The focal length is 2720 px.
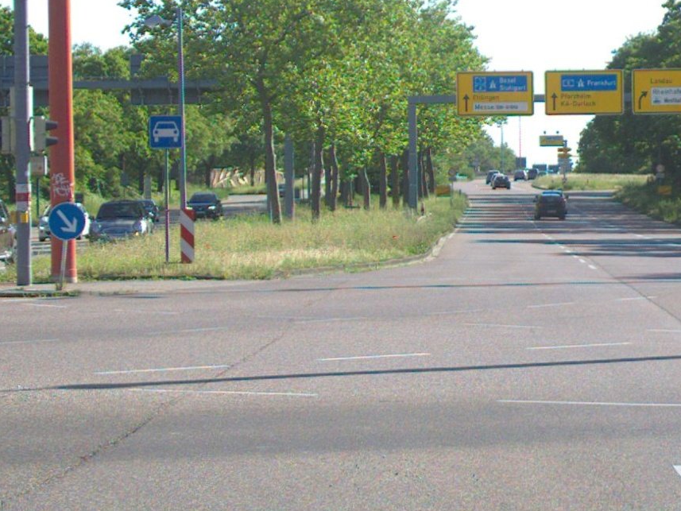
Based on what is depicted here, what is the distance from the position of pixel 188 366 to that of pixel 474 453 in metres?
8.36

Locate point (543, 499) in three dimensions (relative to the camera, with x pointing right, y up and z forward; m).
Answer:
(1.04, -1.24, 13.97)

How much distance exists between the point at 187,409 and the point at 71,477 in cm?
462

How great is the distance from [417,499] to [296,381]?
8.46 meters

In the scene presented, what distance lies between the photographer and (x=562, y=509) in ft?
44.6

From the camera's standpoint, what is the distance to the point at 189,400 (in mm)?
20487

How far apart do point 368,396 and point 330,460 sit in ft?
15.3

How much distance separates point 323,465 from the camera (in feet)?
51.2

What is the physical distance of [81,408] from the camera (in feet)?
64.8

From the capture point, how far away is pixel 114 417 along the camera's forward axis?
18993mm

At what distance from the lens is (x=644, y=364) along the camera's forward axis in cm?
2490

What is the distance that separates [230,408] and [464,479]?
495 cm

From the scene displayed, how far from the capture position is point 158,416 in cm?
1903

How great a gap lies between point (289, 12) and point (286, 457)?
64384 millimetres

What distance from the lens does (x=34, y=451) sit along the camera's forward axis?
16.4 meters

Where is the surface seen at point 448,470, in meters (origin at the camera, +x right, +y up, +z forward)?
(0.62, -1.22, 15.52)

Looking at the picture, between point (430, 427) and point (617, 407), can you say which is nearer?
point (430, 427)

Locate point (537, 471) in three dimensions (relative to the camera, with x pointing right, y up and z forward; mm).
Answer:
(1120, -1217, 15431)

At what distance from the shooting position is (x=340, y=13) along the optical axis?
79.9 metres
